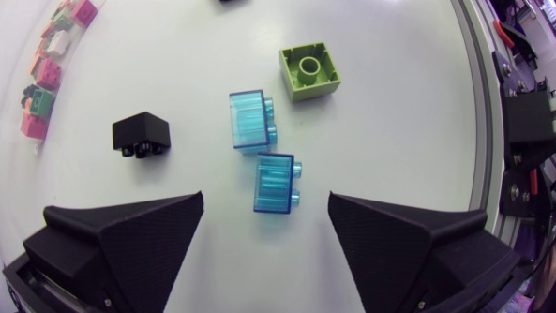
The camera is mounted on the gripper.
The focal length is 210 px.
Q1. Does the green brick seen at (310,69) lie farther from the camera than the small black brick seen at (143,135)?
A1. yes

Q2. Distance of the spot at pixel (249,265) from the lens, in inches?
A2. Depth: 5 in.

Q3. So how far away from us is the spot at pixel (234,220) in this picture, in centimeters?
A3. Roughly 14 cm from the viewpoint.

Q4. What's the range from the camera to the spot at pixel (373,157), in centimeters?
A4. Depth: 14 cm.

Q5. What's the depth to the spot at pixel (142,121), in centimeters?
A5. Maybe 11 cm.

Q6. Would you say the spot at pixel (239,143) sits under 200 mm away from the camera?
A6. yes

